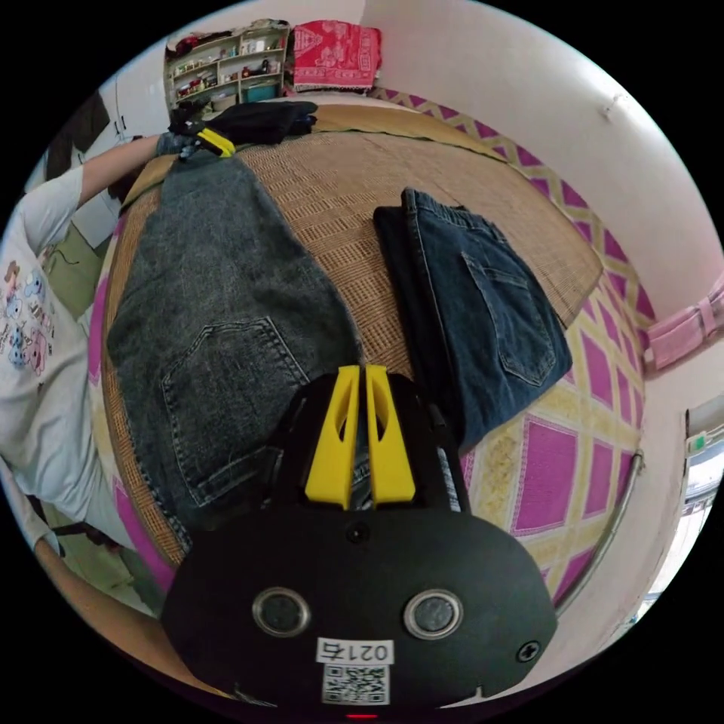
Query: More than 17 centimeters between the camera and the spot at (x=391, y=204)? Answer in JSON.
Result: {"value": true}
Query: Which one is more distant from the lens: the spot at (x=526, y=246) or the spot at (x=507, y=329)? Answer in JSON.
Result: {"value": "spot at (x=526, y=246)"}
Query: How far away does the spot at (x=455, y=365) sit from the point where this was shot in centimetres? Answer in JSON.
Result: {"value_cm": 21.7}
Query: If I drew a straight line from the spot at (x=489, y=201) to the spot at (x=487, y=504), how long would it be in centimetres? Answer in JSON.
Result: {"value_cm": 77.0}
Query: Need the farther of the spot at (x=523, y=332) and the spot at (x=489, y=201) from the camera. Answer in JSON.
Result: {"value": "spot at (x=489, y=201)"}
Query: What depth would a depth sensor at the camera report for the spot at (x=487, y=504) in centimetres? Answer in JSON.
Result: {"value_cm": 22.1}
